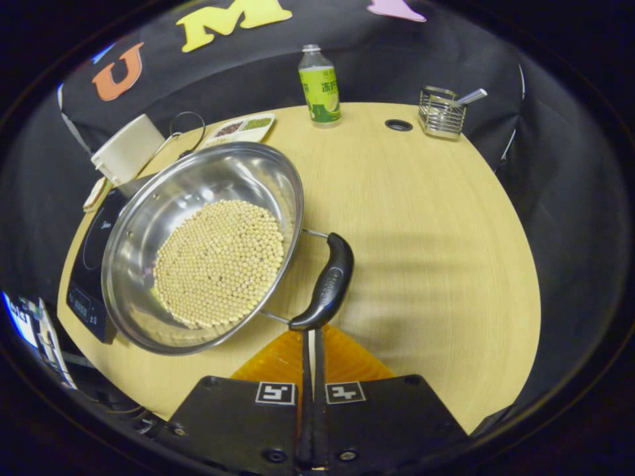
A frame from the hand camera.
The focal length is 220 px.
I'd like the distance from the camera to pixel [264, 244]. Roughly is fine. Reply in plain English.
The camera sees pixel [264, 244] at a depth of 9 inches.
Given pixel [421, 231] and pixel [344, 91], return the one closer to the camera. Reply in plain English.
For pixel [421, 231] versus pixel [344, 91], closer to the camera is pixel [421, 231].
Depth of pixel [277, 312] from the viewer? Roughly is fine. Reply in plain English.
Relative to the camera, pixel [277, 312] sits at a depth of 8 inches.
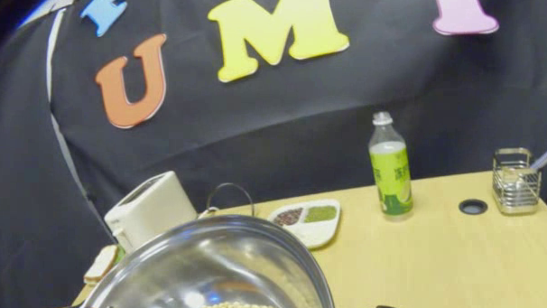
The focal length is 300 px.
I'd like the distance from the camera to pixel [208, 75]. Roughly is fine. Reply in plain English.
The camera sees pixel [208, 75] at a depth of 32 inches.
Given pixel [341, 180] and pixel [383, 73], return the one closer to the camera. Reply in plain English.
For pixel [341, 180] versus pixel [383, 73], closer to the camera is pixel [383, 73].
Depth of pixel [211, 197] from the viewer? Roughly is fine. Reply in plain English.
Relative to the camera, pixel [211, 197] sits at a depth of 37 inches.
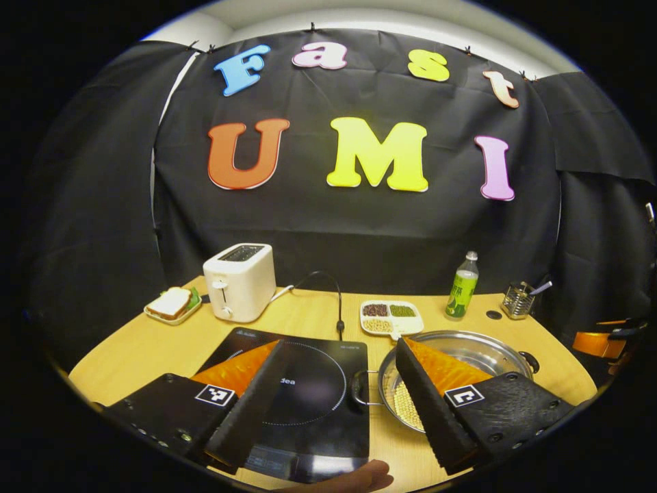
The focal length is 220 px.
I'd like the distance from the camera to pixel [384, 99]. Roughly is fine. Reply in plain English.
The camera sees pixel [384, 99] at a depth of 23 inches.
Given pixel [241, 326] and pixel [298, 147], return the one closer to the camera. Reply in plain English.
For pixel [241, 326] versus pixel [298, 147], closer to the camera is pixel [241, 326].
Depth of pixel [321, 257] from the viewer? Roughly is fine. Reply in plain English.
Relative to the camera, pixel [321, 257] sits at a depth of 30 inches.
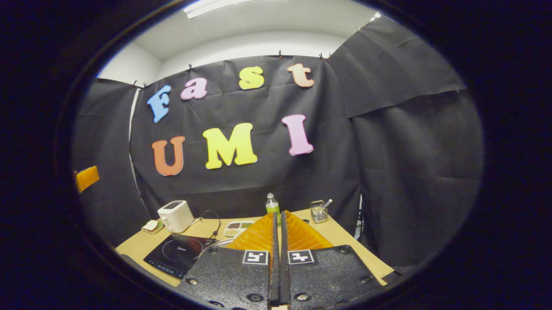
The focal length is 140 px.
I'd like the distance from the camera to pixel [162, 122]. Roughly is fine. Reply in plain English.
The camera sees pixel [162, 122] at a depth of 31 inches.
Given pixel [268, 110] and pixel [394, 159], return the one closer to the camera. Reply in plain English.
For pixel [268, 110] versus pixel [394, 159], closer to the camera is pixel [394, 159].
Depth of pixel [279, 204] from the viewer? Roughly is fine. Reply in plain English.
Relative to the camera, pixel [279, 204] sits at a depth of 37 inches.
